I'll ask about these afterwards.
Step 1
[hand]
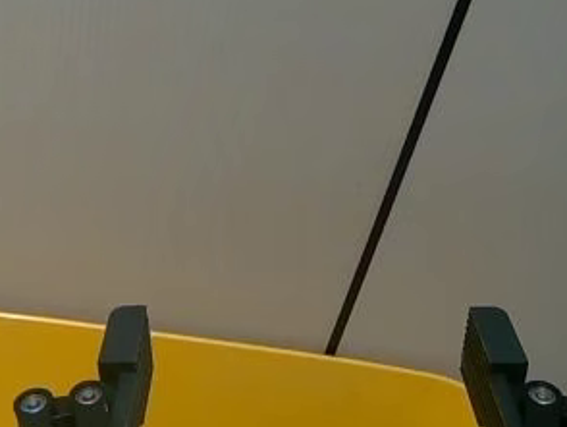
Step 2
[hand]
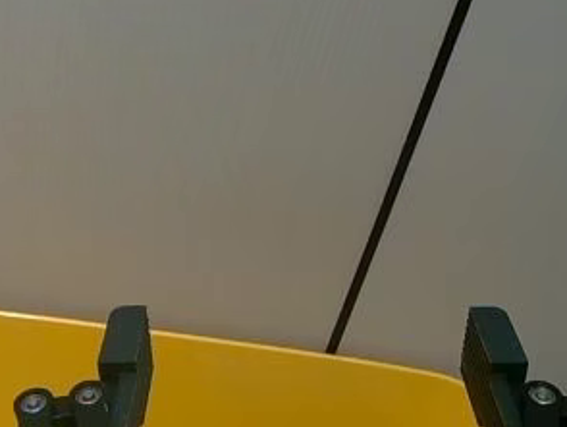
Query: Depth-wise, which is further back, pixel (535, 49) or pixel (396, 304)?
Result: pixel (396, 304)
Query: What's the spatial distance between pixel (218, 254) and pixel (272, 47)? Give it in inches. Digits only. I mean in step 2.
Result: 3.2
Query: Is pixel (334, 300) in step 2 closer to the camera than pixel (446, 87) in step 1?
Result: nope
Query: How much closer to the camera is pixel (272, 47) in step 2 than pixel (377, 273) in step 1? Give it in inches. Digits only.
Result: 2.2
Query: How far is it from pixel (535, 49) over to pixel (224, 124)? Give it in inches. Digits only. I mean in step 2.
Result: 3.7
